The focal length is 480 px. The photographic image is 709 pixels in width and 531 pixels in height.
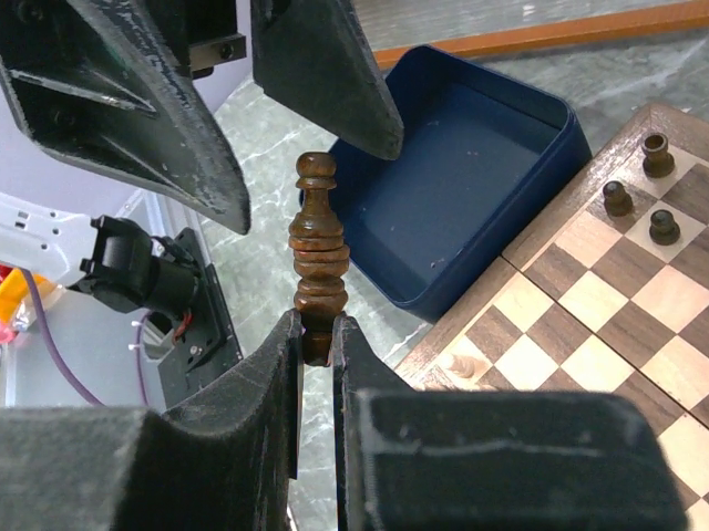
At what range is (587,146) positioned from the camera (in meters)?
0.342

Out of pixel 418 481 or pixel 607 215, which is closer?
pixel 418 481

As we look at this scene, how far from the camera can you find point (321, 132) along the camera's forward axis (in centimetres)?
56.2

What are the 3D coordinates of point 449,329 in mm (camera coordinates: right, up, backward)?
(69, -47, -356)

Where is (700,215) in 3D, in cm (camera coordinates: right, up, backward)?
(20.5, 3.0, -28.7)

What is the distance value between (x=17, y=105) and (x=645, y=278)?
32.0 centimetres

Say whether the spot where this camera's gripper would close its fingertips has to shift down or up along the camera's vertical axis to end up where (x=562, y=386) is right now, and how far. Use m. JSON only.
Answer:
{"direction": "down", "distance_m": 0.057}

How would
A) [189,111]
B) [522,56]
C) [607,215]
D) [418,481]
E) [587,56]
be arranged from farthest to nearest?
1. [522,56]
2. [587,56]
3. [607,215]
4. [189,111]
5. [418,481]

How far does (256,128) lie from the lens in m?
0.647

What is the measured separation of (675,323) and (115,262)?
477 mm

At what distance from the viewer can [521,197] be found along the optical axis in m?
0.332

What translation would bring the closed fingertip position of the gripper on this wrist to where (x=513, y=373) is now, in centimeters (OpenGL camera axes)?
(11.4, -5.3, -17.0)

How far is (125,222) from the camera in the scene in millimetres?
512

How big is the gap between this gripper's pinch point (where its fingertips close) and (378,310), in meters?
0.285

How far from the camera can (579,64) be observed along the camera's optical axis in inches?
15.53

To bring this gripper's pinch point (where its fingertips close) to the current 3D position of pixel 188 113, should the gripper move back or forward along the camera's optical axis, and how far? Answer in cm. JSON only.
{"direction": "back", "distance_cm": 3.5}

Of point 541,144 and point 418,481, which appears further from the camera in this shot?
point 541,144

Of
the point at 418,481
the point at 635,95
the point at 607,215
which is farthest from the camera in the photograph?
the point at 635,95

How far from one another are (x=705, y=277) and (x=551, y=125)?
0.545 ft

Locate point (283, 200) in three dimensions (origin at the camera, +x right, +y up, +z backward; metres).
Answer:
(-0.084, 0.076, -0.563)

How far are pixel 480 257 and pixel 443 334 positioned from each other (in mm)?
63

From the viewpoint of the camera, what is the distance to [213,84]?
0.713 m

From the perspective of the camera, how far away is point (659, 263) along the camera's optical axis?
0.955 feet

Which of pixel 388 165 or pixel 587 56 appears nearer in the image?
pixel 587 56

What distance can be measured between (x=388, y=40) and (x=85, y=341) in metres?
0.610

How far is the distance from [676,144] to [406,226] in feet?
0.692

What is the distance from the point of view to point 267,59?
0.580 ft
